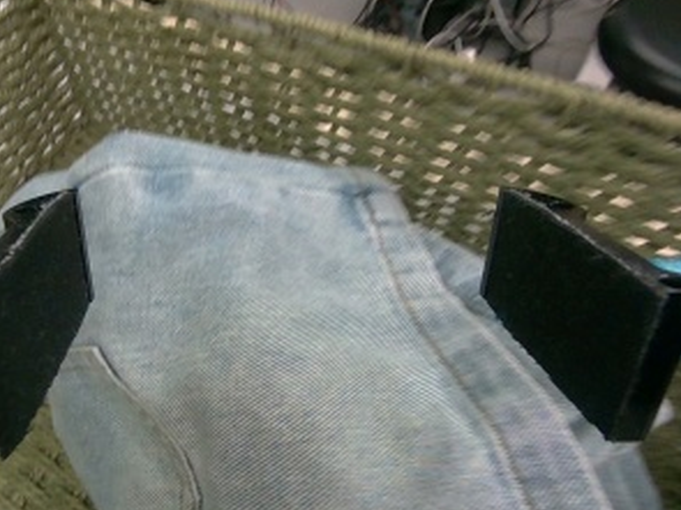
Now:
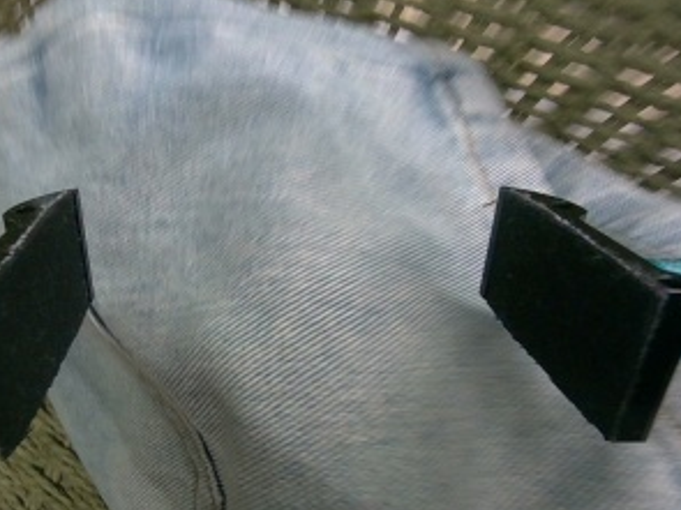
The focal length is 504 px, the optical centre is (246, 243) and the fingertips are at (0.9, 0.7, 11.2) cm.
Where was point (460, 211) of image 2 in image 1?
[372, 291]
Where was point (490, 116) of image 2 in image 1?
[397, 221]
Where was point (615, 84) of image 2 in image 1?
[487, 196]
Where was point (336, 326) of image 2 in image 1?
[272, 367]
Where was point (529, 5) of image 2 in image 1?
[419, 144]
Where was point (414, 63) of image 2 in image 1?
[340, 186]
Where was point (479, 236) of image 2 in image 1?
[385, 308]
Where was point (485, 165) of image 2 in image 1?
[391, 257]
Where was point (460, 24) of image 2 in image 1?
[377, 153]
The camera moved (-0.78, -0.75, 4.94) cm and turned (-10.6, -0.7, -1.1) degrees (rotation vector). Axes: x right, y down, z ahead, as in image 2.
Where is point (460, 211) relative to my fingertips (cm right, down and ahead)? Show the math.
Match in image 1: (372, 291)
Lens distortion: small
With the camera's turn undone = (372, 291) rotated by (10.6, 0.7, 1.1) degrees = (378, 200)
Shift in x = 378 − 460 = -82 px
Pixels from centre = 378 − 246 = 132 px
Depth = (focal length × move right − pixels from centre × move ahead) ÷ shift = (504 × (-0.78) − 132 × 4.94) ÷ (-82) = (-393.12 − 652.08) ÷ (-82) = -1045.2 ÷ (-82) = 12.7 cm
Right of the camera = (x − centre x) × depth ÷ focal length = (460 − 246) × 12.7 ÷ 504 = 5.4 cm
Down from the camera = (y − centre y) × depth ÷ focal length = (211 − 243) × 12.7 ÷ 504 = -0.8 cm
From the fingertips = (right, down, depth) − fingertips = (5.4, -0.8, 12.7) − (0.9, 0.7, 11.2) = (4.5, -1.5, 1.5) cm
Would the fingertips close on that exact spot? no
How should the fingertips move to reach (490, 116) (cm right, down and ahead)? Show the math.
Match in image 1: (397, 221)
Lens distortion: small
With the camera's turn undone = (397, 221) rotated by (10.6, 0.7, 1.1) degrees = (409, 129)
Shift in x = 409 − 490 = -81 px
Pixels from centre = 409 − 246 = 163 px
Depth = (focal length × move right − pixels from centre × move ahead) ÷ shift = (504 × (-0.78) − 163 × 4.94) ÷ (-81) = (-393.12 − 805.22) ÷ (-81) = -1198.34 ÷ (-81) = 14.8 cm
Right of the camera = (x − centre x) × depth ÷ focal length = (490 − 246) × 14.8 ÷ 504 = 7.2 cm
Down from the camera = (y − centre y) × depth ÷ focal length = (116 − 243) × 14.8 ÷ 504 = -3.7 cm
From the fingertips = (right, down, depth) − fingertips = (7.2, -3.7, 14.8) − (0.9, 0.7, 11.2) = (6.3, -4.4, 3.6) cm
Would the fingertips close on that exact spot? no
